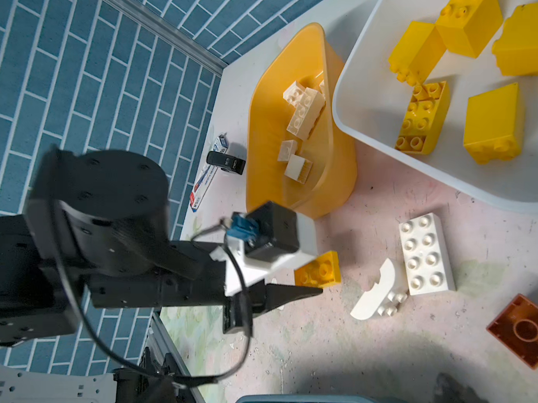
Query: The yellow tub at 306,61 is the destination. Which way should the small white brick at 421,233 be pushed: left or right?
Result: left
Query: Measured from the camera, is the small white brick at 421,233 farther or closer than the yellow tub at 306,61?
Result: closer
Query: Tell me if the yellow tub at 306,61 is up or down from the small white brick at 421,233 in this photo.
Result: up
